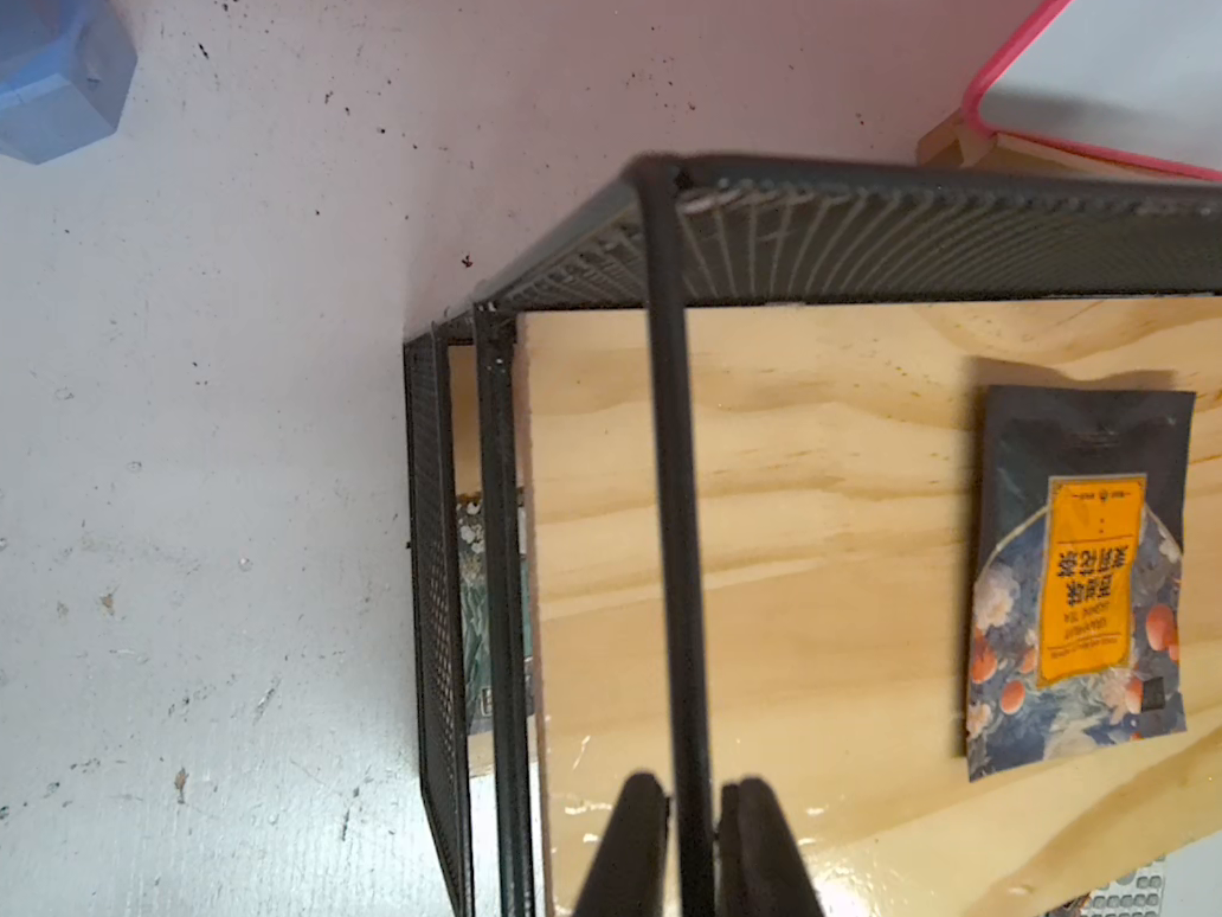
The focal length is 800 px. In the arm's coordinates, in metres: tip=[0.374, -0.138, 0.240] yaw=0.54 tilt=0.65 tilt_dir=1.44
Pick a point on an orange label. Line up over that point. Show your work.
Orange label: pixel (1078, 581)
Spot straight below the gripper: (541, 657)
Gap right in the image ≈ 0.142 m
Gap up in the image ≈ 0.001 m
Image right, in the arm's axes = (cos(yaw), sin(yaw)) = (cos(0.54), sin(0.54)) = (0.858, 0.514)
Image up, in the arm's axes = (-sin(yaw), cos(yaw)) = (-0.514, 0.858)
Move = gap right × image right + gap up × image up = 0.142 × (0.858, 0.514) + 0.001 × (-0.514, 0.858) = (0.121, 0.074) m
Goal = tip + move = (0.374, -0.138) + (0.121, 0.074) = (0.495, -0.064) m
Distance to move = √(0.121² + 0.074²) = 0.142 m
Lined up before moving (within 0.02 m)? 0.142 ≥ 0.02, so no
